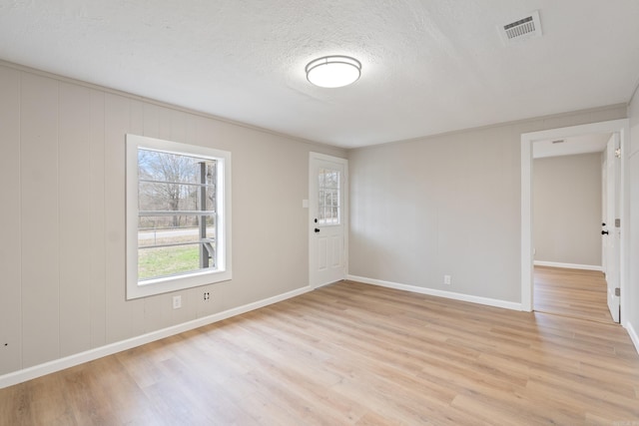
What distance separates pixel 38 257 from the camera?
7.95 feet

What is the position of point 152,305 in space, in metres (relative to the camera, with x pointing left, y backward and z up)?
(1.70, -3.07, -0.94)

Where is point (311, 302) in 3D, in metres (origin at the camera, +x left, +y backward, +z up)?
(0.12, -4.30, -1.28)

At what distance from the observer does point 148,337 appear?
3.01 metres

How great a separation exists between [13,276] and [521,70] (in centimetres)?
432

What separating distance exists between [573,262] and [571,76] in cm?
555

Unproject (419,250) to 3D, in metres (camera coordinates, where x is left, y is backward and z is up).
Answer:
(-1.58, -4.77, -0.60)

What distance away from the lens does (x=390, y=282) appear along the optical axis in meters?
5.10

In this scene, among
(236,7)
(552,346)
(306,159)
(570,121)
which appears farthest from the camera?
(306,159)

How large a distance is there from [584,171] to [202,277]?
769 centimetres

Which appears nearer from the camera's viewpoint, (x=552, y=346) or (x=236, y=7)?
(x=236, y=7)

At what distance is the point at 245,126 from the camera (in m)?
3.93

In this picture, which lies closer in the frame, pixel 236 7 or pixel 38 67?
pixel 236 7

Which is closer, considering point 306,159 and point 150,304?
point 150,304

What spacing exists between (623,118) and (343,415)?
411 cm

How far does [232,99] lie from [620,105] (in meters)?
4.14

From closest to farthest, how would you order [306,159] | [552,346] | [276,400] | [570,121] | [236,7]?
[236,7] → [276,400] → [552,346] → [570,121] → [306,159]

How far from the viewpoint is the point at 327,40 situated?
2.01 meters

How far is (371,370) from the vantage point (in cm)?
245

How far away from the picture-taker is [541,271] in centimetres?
623

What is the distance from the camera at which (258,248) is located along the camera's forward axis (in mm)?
4117

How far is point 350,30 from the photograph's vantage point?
1907 mm

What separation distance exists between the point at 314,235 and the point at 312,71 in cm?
303
